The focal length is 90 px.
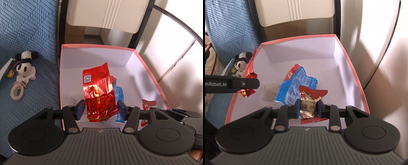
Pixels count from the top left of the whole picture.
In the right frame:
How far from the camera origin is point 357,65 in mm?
434

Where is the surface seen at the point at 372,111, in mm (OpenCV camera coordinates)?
(262, 134, 297)

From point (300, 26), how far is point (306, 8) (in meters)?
0.530

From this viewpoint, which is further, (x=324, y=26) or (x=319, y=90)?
(x=324, y=26)

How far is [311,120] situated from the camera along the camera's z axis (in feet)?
0.439

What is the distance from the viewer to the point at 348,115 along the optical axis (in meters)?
0.077

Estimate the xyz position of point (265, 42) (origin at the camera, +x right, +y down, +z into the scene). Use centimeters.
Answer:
(-17.4, -14.4, 34.1)

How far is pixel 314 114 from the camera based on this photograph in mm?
130

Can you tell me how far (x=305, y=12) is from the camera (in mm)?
289

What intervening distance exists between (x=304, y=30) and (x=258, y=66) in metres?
0.630

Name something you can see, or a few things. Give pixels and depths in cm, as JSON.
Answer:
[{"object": "dark-red printed sachet", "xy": [312, 97], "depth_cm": 13.7}, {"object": "blue plastic wrapper", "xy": [293, 86], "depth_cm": 25.7}]

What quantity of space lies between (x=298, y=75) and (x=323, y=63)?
16.6 centimetres

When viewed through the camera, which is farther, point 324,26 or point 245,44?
point 324,26

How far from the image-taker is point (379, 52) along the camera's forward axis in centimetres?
23.4

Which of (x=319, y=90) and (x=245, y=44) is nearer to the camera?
(x=319, y=90)

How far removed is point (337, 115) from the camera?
72mm

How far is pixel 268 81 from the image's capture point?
359mm

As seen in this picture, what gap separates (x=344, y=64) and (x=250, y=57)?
1.456ft
